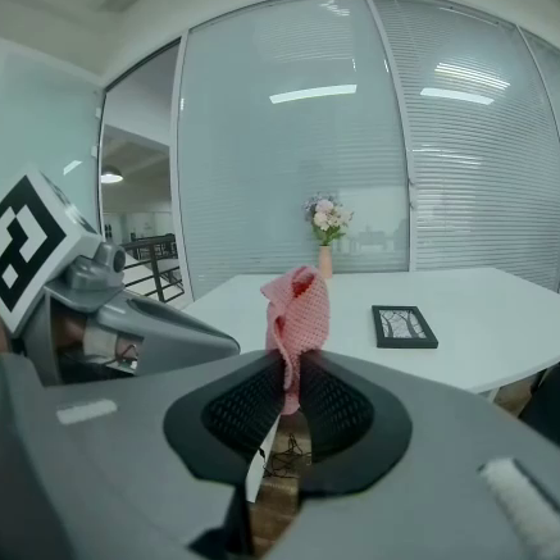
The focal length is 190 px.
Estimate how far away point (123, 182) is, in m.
2.629
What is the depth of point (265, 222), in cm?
82.9
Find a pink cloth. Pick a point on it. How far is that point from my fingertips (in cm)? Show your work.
Where the fingertips would meet: at (281, 344), depth: about 10.7 cm
Pink cloth: at (297, 303), depth: about 11.0 cm
Ahead = object depth - fingertip depth = 11.0 - 10.7 = 0.3 cm
Right of the fingertips: about 0.9 cm
Down from the fingertips: about -2.4 cm
Distance = sqrt(ahead^2 + right^2 + down^2) = sqrt(0.3^2 + 0.9^2 + (-2.4)^2) = 2.6 cm
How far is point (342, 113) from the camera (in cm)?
68.6
